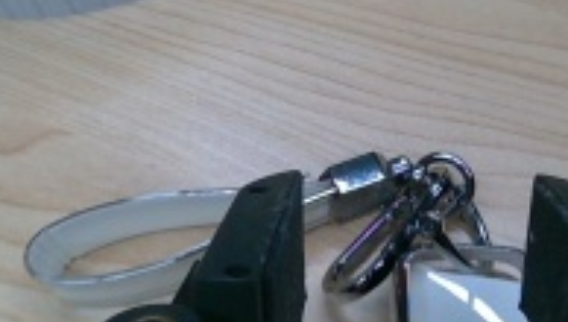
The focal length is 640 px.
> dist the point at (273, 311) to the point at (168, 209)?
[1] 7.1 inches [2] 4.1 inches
[2]
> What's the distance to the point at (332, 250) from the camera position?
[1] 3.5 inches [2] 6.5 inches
[2]
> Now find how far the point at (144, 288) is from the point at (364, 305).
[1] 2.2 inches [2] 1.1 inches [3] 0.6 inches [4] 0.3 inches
[1]
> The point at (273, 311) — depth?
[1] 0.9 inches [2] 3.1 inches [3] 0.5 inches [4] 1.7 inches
[2]
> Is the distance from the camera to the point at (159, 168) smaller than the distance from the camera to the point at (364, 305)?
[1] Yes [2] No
[2]
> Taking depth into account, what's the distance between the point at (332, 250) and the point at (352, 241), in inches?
0.2 inches.
